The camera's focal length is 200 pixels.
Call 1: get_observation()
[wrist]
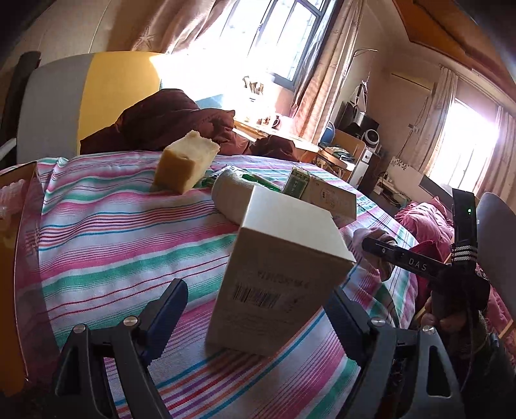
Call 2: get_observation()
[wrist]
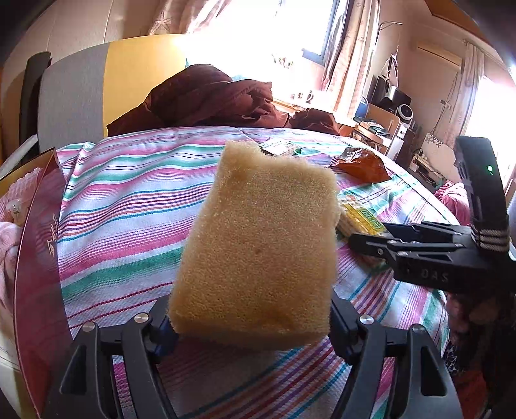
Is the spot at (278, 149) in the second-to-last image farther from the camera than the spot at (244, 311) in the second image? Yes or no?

Yes.

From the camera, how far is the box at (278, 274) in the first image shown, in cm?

Roughly 8 centimeters.

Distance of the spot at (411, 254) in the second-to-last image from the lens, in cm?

Roughly 15 centimeters.

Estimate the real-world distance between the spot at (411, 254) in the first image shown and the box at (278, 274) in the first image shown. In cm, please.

Roughly 16 centimeters.

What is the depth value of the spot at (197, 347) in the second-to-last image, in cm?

Roughly 11 centimeters.

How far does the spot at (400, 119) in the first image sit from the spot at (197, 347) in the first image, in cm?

Roughly 336 centimeters.

